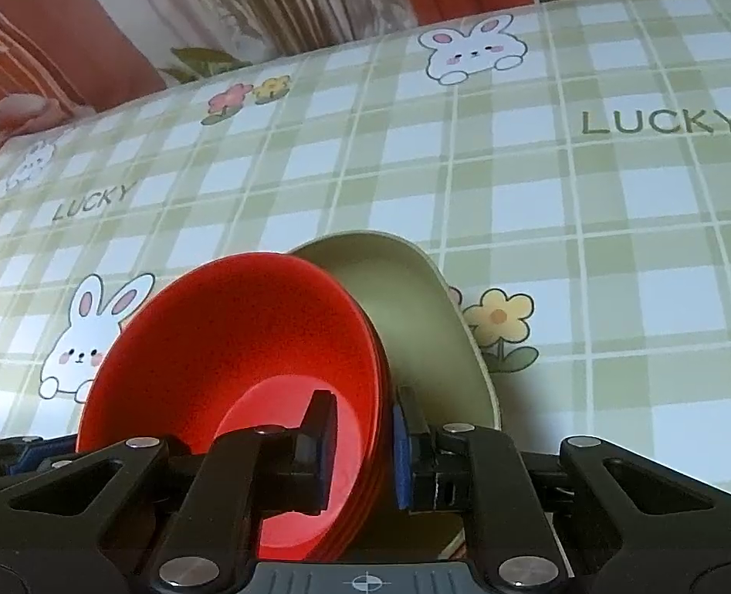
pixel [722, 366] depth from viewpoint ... 0.19 metres
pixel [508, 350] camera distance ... 0.23 metres
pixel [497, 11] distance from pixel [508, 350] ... 0.30 metres
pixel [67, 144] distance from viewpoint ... 0.52 metres
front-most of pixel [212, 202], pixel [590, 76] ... pixel [590, 76]
